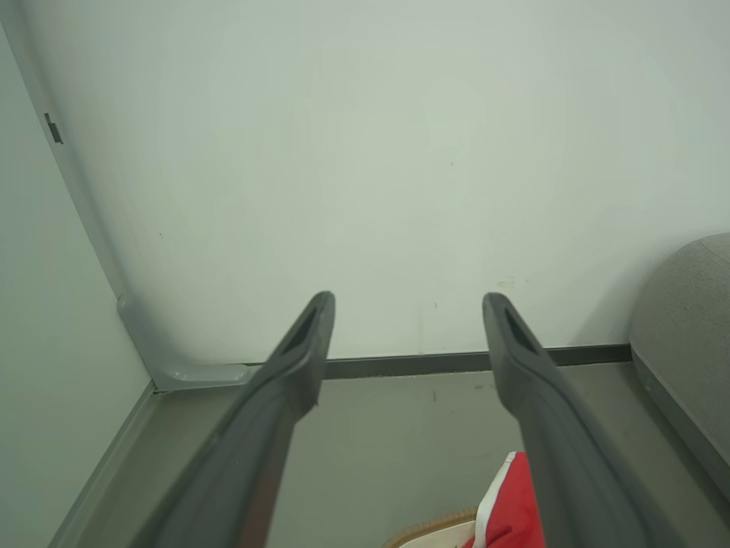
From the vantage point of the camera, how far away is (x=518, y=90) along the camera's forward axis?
492 mm

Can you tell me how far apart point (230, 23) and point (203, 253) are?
0.33m

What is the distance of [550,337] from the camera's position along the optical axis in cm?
69.5

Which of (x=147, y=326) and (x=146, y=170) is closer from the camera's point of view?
(x=146, y=170)

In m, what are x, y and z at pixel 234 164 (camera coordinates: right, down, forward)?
(-0.186, -0.157, 0.560)

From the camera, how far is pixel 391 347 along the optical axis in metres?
0.72

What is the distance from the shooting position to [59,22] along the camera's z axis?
48.0cm

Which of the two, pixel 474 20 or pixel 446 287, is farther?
pixel 446 287

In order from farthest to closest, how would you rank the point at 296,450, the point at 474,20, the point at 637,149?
the point at 296,450, the point at 637,149, the point at 474,20

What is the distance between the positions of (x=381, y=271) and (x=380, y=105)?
0.26 m

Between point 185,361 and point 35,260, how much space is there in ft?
1.05

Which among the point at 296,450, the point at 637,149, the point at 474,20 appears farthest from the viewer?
the point at 296,450

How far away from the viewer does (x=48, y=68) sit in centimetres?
50.5

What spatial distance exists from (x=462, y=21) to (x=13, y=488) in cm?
76.2

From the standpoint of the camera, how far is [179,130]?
0.54 meters

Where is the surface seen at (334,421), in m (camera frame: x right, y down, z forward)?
(-0.055, 0.267, 0.664)

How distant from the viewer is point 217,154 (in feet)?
1.82

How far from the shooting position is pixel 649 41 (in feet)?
1.47

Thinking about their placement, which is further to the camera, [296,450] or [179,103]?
[296,450]

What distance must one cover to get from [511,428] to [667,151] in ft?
1.70

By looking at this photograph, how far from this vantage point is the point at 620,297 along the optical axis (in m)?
0.64

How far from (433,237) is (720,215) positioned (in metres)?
0.50

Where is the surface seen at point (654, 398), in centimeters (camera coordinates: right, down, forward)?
(50.1, 21.6, 56.6)
